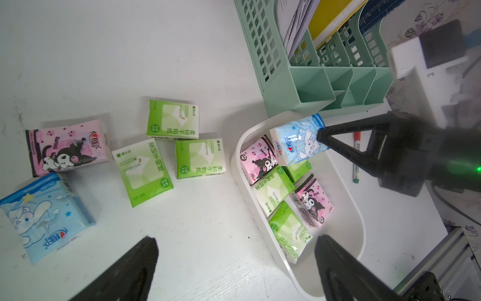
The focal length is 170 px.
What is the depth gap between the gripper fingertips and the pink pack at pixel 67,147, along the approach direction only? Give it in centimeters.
12.0 centimeters
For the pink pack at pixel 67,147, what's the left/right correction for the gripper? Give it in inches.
Left by 8.1 inches
